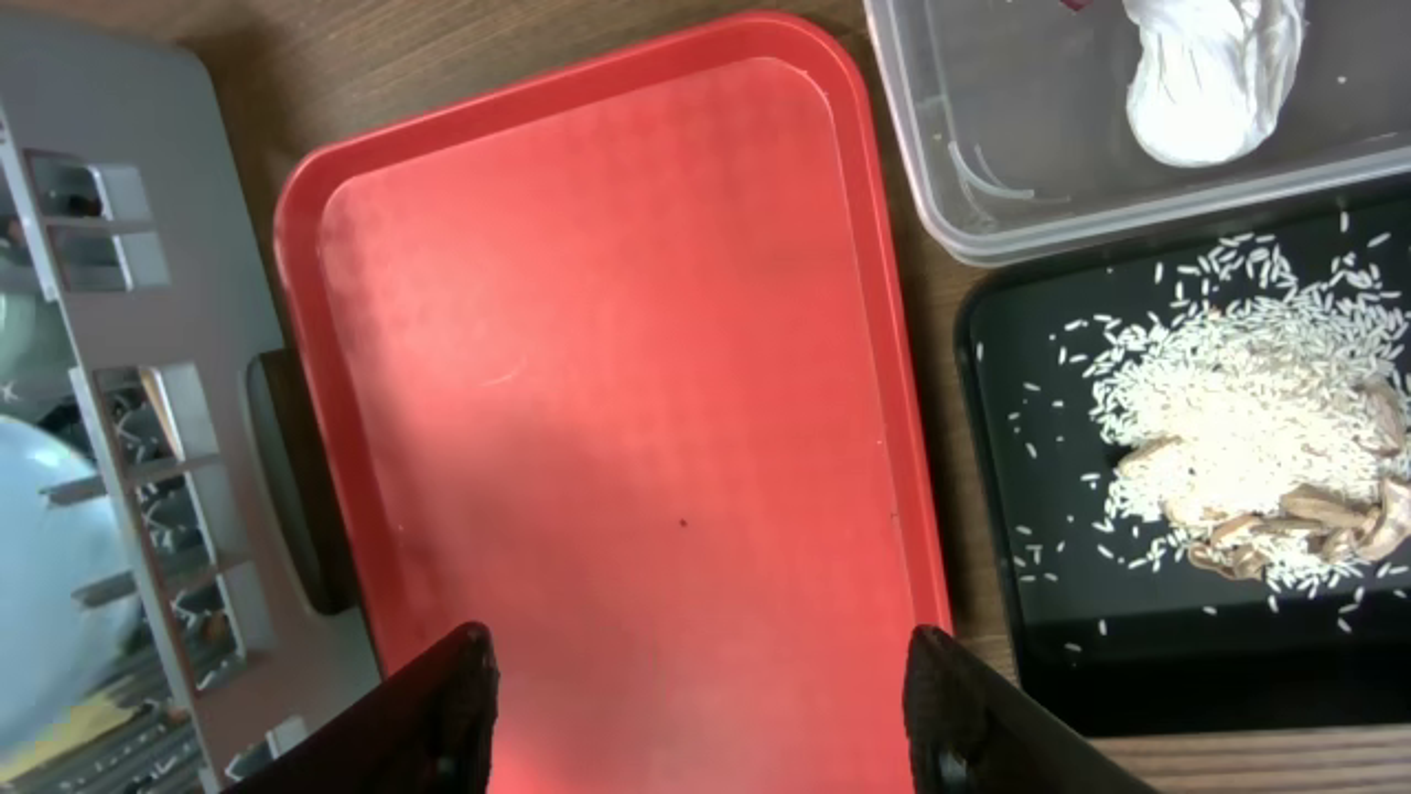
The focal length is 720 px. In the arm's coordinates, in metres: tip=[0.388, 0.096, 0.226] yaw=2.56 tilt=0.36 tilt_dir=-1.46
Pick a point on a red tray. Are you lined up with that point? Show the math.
Red tray: pixel (589, 267)
Going straight down, the gripper lands at: (825, 398)
Error right in the picture ≈ -0.112 m
Error up in the picture ≈ 0.057 m
Picture right, in the arm's axes = (cos(yaw), sin(yaw)) = (cos(2.56), sin(2.56)) = (-0.836, 0.549)
Picture up, in the arm's axes = (-sin(yaw), cos(yaw)) = (-0.549, -0.836)
Move = error right · picture right + error up · picture up = -0.112 · (-0.836, 0.549) + 0.057 · (-0.549, -0.836) = (0.062, -0.109) m
New position = tip + move = (0.388, 0.096) + (0.062, -0.109) = (0.450, -0.013) m
Distance to move = √(0.062² + (-0.109)²) = 0.125 m
Lined up (within 0.02 m)? 0.125 ≥ 0.02, so no
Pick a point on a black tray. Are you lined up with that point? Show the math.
Black tray: pixel (1242, 669)
Going straight down, the gripper lands at: (825, 398)
Error right in the picture ≈ 0.169 m
Error up in the picture ≈ -0.103 m
Picture right, in the arm's axes = (cos(yaw), sin(yaw)) = (cos(2.56), sin(2.56)) = (-0.836, 0.549)
Picture up, in the arm's axes = (-sin(yaw), cos(yaw)) = (-0.549, -0.836)
Move = error right · picture right + error up · picture up = 0.169 · (-0.836, 0.549) + (-0.103) · (-0.549, -0.836) = (-0.085, 0.179) m
New position = tip + move = (0.388, 0.096) + (-0.085, 0.179) = (0.303, 0.275) m
Distance to move = √((-0.085)² + 0.179²) = 0.198 m
Lined up (within 0.02 m)? 0.198 ≥ 0.02, so no
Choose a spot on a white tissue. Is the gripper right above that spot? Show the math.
White tissue: pixel (1222, 45)
Going straight down, the gripper lands at: (825, 398)
Error right in the picture ≈ 0.126 m
Error up in the picture ≈ 0.126 m
Picture right, in the arm's axes = (cos(yaw), sin(yaw)) = (cos(2.56), sin(2.56)) = (-0.836, 0.549)
Picture up, in the arm's axes = (-sin(yaw), cos(yaw)) = (-0.549, -0.836)
Move = error right · picture right + error up · picture up = 0.126 · (-0.836, 0.549) + 0.126 · (-0.549, -0.836) = (-0.175, -0.036) m
New position = tip + move = (0.388, 0.096) + (-0.175, -0.036) = (0.213, 0.060) m
Distance to move = √((-0.175)² + (-0.036)²) = 0.179 m
Lined up (within 0.02 m)? 0.179 ≥ 0.02, so no
